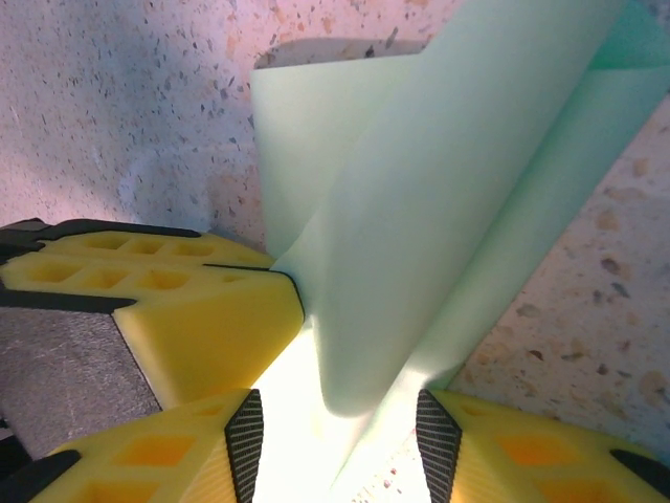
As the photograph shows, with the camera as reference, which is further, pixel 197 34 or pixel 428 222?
pixel 197 34

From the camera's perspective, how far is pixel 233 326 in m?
0.089

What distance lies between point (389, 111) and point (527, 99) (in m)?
0.022

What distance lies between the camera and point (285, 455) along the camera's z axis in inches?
5.70

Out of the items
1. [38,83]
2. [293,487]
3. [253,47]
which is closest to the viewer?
[253,47]

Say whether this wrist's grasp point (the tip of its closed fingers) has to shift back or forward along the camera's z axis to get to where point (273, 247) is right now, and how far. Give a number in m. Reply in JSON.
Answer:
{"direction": "forward", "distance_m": 0.019}

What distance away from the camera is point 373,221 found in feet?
0.257

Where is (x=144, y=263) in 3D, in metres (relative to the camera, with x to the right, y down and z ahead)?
(-0.046, 0.002, 0.098)

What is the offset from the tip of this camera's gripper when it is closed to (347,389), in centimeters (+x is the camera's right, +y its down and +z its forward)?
(0.1, -0.1, 1.0)

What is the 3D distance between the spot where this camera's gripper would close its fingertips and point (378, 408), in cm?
1.4

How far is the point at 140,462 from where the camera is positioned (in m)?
0.063

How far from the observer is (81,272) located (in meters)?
0.090

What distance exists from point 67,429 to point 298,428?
6.8 cm

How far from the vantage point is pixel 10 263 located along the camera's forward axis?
0.296 feet

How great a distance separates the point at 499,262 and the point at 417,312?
20 millimetres

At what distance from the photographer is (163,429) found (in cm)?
7.0

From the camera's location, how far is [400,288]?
8.0cm

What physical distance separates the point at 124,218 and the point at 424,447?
0.158 m

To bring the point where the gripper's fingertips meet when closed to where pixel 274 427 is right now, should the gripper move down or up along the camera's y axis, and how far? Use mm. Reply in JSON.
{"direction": "down", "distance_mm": 25}

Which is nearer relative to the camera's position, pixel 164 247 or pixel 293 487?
pixel 164 247

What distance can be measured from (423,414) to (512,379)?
0.083 ft

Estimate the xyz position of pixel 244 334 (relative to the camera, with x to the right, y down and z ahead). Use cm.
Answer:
(-2.1, 1.8, 9.1)

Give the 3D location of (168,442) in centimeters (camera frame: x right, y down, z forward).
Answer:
(-2.8, 3.1, 6.8)

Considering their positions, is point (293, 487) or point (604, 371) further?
point (293, 487)

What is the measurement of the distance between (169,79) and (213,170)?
0.031 m

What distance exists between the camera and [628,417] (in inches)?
2.50

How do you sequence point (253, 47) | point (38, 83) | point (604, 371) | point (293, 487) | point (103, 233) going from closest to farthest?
point (604, 371)
point (253, 47)
point (103, 233)
point (293, 487)
point (38, 83)
